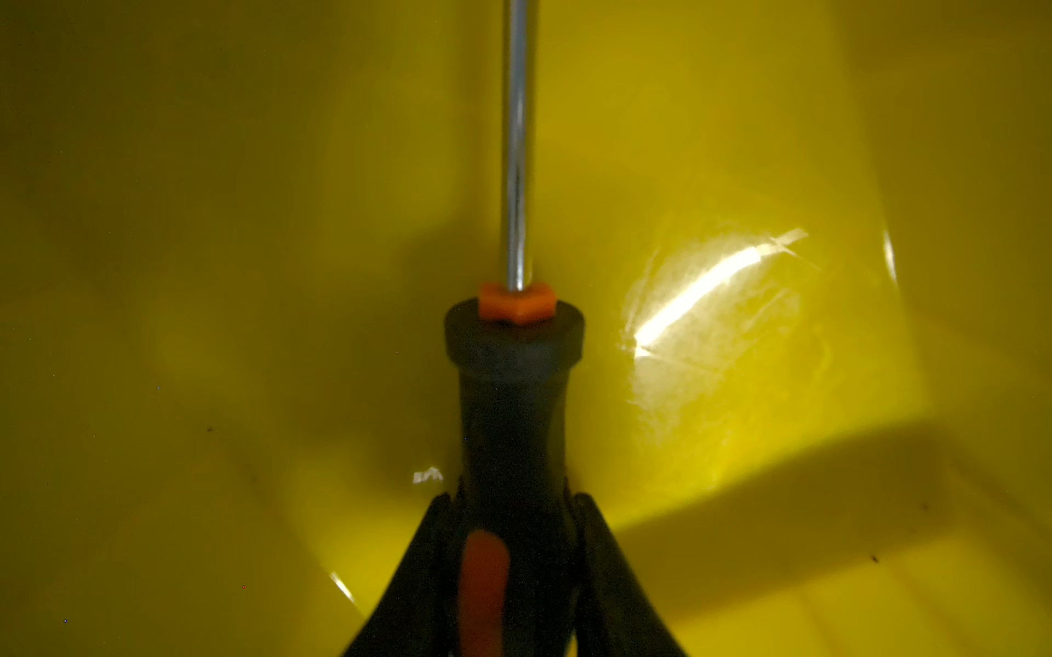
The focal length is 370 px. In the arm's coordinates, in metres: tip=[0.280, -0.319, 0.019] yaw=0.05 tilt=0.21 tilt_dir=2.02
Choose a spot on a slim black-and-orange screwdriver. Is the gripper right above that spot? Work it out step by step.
Slim black-and-orange screwdriver: pixel (513, 576)
Where the gripper would land: (517, 528)
Offset right in the image ≈ 0.002 m
Offset up in the image ≈ 0.011 m, after correcting for the viewing angle (in raw pixels, the point is below the landing spot)
Image right, in the arm's axes = (cos(yaw), sin(yaw)) = (cos(0.05), sin(0.05)) = (0.999, 0.050)
Image up, in the arm's axes = (-sin(yaw), cos(yaw)) = (-0.050, 0.999)
Move = offset right × image right + offset up × image up = 0.002 × (0.999, 0.050) + 0.011 × (-0.050, 0.999) = (0.001, 0.011) m
Goal = tip + move = (0.280, -0.319) + (0.001, 0.011) = (0.281, -0.308) m
Distance to move = √(0.001² + 0.011²) = 0.011 m
Lined up (within 0.02 m)? 0.011 < 0.02, so yes
